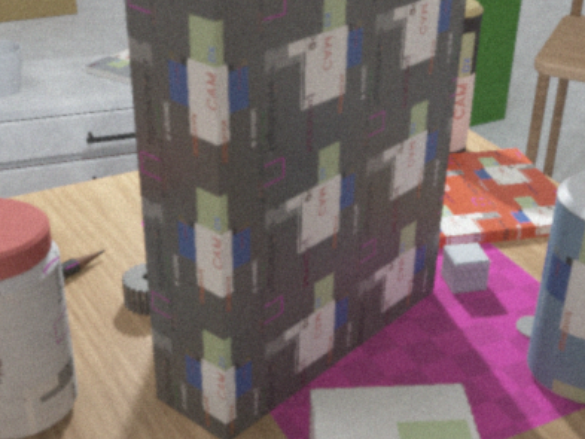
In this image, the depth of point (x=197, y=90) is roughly 38.7 cm.
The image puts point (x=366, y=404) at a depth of 45.9 cm.
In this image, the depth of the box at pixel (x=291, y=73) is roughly 41.1 cm.
